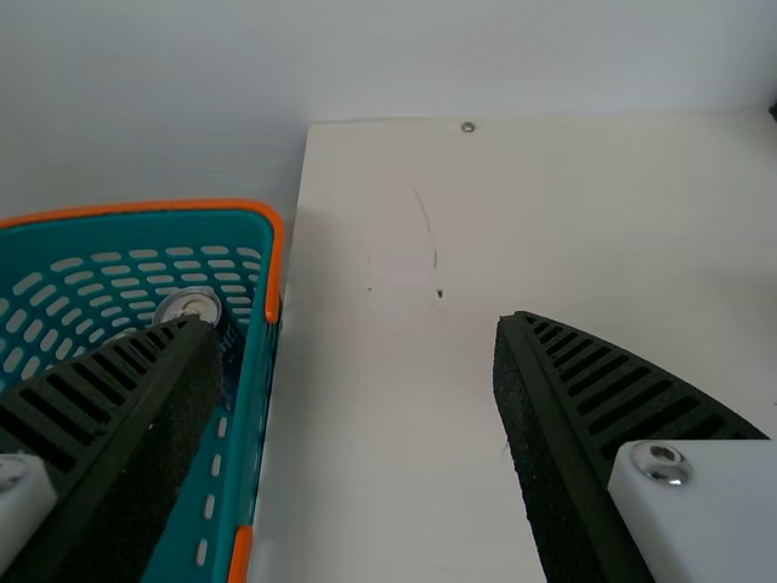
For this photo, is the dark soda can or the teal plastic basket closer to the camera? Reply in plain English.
Between the teal plastic basket and the dark soda can, the nearer to the camera turns out to be the dark soda can.
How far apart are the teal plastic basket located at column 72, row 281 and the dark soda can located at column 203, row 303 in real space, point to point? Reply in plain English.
As the crow flies, the teal plastic basket located at column 72, row 281 to the dark soda can located at column 203, row 303 is 16.8 cm.
